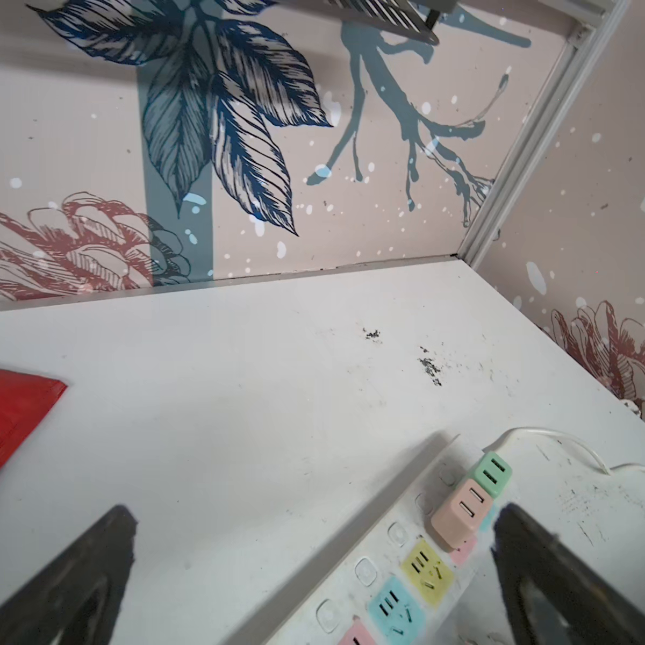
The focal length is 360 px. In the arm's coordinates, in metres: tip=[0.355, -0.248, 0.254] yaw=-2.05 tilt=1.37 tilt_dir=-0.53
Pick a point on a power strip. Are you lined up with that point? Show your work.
Power strip: pixel (387, 596)
Spot straight below the gripper: below the image
Offset right in the image ≈ 0.108 m
Offset up in the image ≈ 0.048 m
Image right, in the arm's axes = (cos(yaw), sin(yaw)) = (cos(-2.05), sin(-2.05)) = (-0.461, -0.887)
Image up, in the arm's axes = (-sin(yaw), cos(yaw)) = (0.887, -0.461)
Move = offset right * image right + offset up * image up = 0.108 * (-0.461, -0.887) + 0.048 * (0.887, -0.461) = (-0.007, -0.118) m
Target = tip + move = (0.355, -0.248) + (-0.007, -0.118) = (0.348, -0.366) m
Distance to move = sqrt((-0.007)^2 + (-0.118)^2) = 0.118 m
Lined up (within 0.02 m)? 0.118 >= 0.02, so no
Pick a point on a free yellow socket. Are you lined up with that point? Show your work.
Free yellow socket: pixel (427, 572)
Spot straight below the gripper: below the image
Offset right in the image ≈ 0.145 m
Offset up in the image ≈ 0.065 m
Image right, in the arm's axes = (cos(yaw), sin(yaw)) = (cos(-2.05), sin(-2.05)) = (-0.461, -0.887)
Image up, in the arm's axes = (-sin(yaw), cos(yaw)) = (0.887, -0.461)
Move = offset right * image right + offset up * image up = 0.145 * (-0.461, -0.887) + 0.065 * (0.887, -0.461) = (-0.009, -0.159) m
Target = tip + move = (0.355, -0.248) + (-0.009, -0.159) = (0.346, -0.407) m
Distance to move = sqrt((-0.009)^2 + (-0.159)^2) = 0.159 m
Lined up (within 0.02 m)? 0.159 >= 0.02, so no
